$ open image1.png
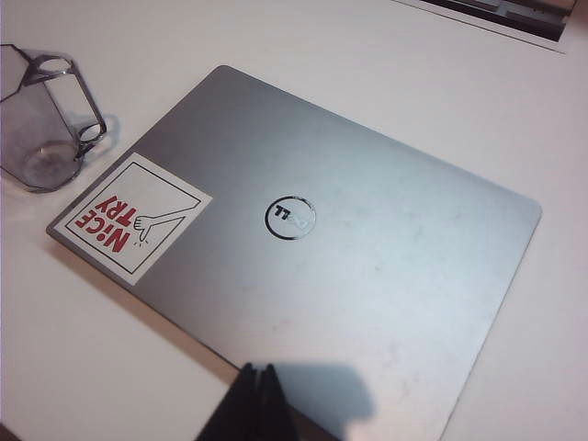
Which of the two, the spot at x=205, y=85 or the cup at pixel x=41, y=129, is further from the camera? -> the spot at x=205, y=85
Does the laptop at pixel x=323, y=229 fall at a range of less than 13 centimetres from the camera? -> nope
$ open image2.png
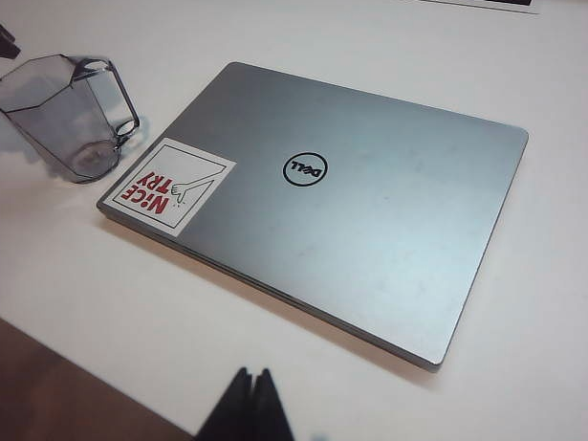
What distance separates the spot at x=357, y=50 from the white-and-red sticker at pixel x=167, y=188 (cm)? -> 28.1 centimetres
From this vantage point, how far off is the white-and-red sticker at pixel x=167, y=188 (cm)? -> 40.1 centimetres
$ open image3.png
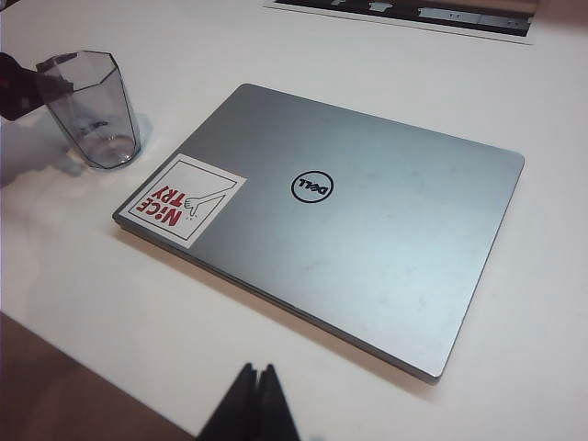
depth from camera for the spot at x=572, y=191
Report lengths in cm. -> 37.7 centimetres
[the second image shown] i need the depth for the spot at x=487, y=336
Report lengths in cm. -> 30.2 centimetres
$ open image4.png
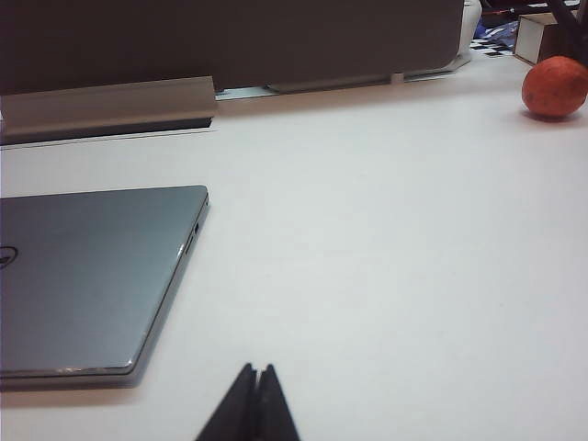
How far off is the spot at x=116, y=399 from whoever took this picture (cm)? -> 25.3 centimetres
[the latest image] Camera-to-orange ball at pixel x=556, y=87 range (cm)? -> 52.4 centimetres
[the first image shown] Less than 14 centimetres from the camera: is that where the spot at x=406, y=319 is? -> nope
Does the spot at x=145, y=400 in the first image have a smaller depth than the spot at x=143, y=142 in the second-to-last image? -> yep
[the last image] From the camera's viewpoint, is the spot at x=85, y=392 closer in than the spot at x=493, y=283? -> yep
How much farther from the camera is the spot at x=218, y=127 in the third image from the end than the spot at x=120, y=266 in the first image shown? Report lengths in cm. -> 12.4 centimetres
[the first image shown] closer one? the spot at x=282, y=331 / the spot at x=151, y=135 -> the spot at x=282, y=331
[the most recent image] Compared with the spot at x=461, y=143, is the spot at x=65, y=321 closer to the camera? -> yep
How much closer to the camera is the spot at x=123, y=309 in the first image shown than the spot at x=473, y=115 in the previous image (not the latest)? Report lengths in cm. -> 13.5 centimetres
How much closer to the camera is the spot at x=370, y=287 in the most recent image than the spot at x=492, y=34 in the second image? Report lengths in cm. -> 17.6 centimetres
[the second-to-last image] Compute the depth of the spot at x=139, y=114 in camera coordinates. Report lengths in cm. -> 53.6 centimetres
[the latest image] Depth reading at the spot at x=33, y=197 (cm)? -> 44.7 centimetres
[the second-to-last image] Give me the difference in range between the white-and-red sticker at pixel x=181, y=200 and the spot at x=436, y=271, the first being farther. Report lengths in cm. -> 8.1 centimetres
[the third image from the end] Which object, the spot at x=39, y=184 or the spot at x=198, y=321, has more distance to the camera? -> the spot at x=39, y=184
